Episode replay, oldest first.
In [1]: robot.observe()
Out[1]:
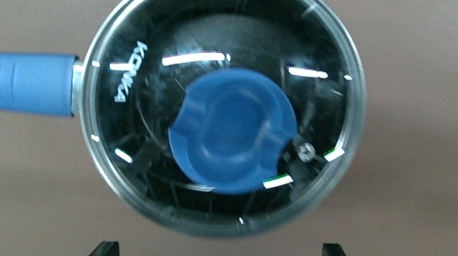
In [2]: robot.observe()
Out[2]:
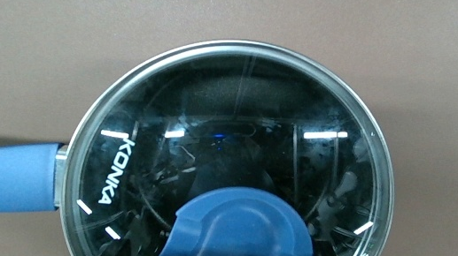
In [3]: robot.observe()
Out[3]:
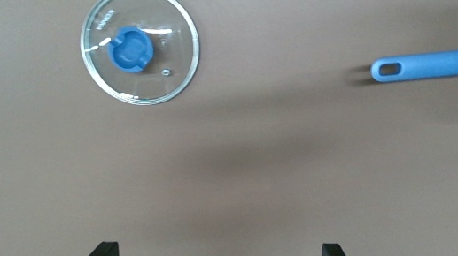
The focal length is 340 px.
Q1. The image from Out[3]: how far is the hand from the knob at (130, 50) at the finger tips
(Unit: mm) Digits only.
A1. 365

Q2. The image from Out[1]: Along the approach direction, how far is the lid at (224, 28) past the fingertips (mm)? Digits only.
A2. 35

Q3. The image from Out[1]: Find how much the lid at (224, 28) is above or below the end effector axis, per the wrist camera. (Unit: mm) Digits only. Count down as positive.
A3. -110

